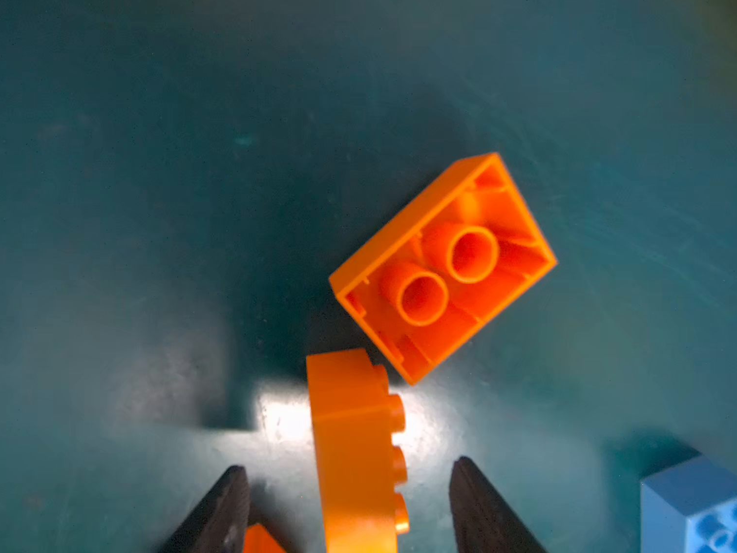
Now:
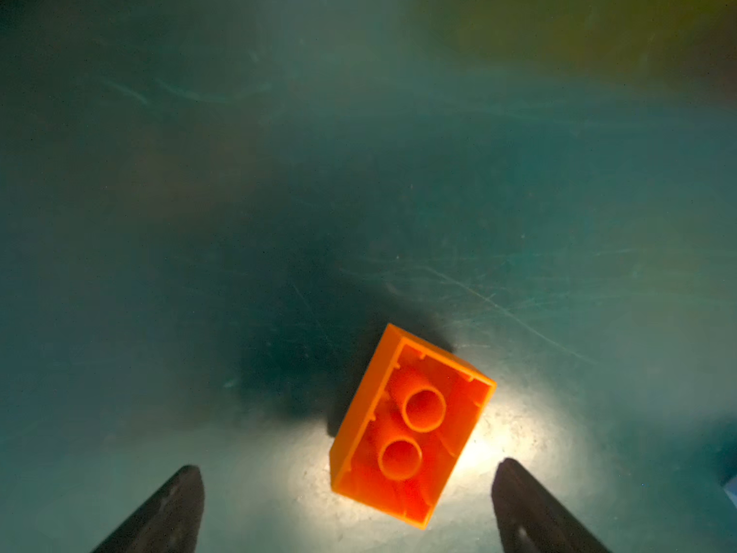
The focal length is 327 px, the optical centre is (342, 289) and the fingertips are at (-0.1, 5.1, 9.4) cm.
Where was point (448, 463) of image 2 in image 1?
[467, 326]
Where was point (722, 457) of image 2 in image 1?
[649, 455]
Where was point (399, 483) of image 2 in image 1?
[407, 328]
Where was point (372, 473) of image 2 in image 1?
[383, 303]
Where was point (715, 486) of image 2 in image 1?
[633, 477]
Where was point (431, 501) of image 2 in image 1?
[431, 358]
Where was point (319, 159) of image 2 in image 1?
out of view
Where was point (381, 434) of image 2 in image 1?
[412, 264]
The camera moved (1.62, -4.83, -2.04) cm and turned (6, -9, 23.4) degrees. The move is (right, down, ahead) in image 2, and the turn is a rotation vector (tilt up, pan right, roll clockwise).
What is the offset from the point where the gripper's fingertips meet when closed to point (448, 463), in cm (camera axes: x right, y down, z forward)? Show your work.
In image 1: (467, 326)
Lens distortion: small
With the camera's turn undone = (467, 326) rotated by (-6, 9, -23.4) degrees = (543, 296)
Shift in y = 296 - 463 = -167 px
Pixels from centre = 296 - 289 = 7 px
Depth = (focal length * move down - pixels from centre * move ahead) / shift = (327 * (-4.83) - 7 * (-2.04)) / (-167) = (-1579.41 - (-14.28)) / (-167) = -1565.13 / (-167) = 9.4 cm
Right of the camera: about 3.1 cm
Down from the camera: about 4.6 cm
From the fingertips = (right, down, depth) - fingertips = (3.1, 4.6, 9.4) - (-0.1, 5.1, 9.4) = (3.2, -0.5, 0.0) cm
Would the fingertips close on that exact spot? maybe
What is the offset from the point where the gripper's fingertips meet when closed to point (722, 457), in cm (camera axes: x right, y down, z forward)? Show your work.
In image 1: (649, 455)
Lens distortion: small
With the camera's turn undone = (649, 455) rotated by (-6, 9, -23.4) degrees = (845, 353)
Shift in x = 845 - 722 = 123 px
Pixels from centre = 845 - 342 = 503 px
Depth = (focal length * move right - pixels from centre * move ahead) / shift = (327 * 1.62 - 503 * (-2.04)) / 123 = (529.74 - (-1026.12)) / 123 = 1555.86 / 123 = 12.6 cm
Right of the camera: about 14.7 cm
Down from the camera: about 6.0 cm
From the fingertips = (right, down, depth) - fingertips = (14.7, 6.0, 12.6) - (-0.1, 5.1, 9.4) = (14.8, 0.9, 3.2) cm
Would the fingertips close on that exact spot? no
